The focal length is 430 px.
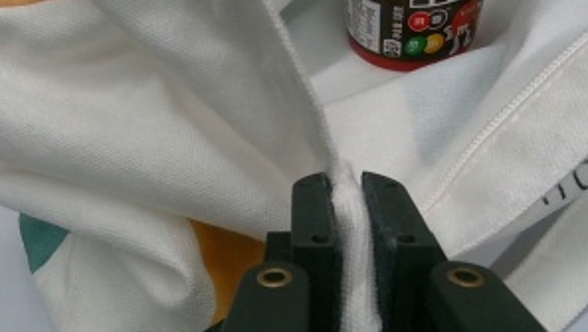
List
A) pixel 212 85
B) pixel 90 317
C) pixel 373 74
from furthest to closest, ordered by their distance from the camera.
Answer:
pixel 373 74, pixel 90 317, pixel 212 85

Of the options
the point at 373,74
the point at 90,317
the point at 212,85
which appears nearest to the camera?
the point at 212,85

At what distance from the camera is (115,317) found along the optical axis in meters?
0.14

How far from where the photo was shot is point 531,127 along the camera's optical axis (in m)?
0.10

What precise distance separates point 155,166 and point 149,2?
0.116ft

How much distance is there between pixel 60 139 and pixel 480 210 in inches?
3.94

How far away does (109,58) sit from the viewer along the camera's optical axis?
0.11 metres

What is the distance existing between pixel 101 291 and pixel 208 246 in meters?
0.04

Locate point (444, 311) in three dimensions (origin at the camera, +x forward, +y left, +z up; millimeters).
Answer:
(63, -23, -22)

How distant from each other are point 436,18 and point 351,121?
60 millimetres

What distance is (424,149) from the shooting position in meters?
0.16

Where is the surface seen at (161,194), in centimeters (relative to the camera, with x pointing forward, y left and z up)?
(10.3, 3.2, -0.7)

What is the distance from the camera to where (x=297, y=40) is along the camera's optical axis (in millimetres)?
232

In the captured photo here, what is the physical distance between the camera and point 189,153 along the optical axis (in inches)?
3.99

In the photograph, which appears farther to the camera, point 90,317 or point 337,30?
point 337,30

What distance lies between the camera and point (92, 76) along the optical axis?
10.6cm

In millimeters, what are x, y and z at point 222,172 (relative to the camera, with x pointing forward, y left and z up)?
(105, 17, -2)

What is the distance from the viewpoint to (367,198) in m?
0.10

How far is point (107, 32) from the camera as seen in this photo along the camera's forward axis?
0.340 feet

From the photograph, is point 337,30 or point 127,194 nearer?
point 127,194

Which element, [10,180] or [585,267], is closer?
[10,180]

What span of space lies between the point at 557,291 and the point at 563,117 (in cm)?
6.7
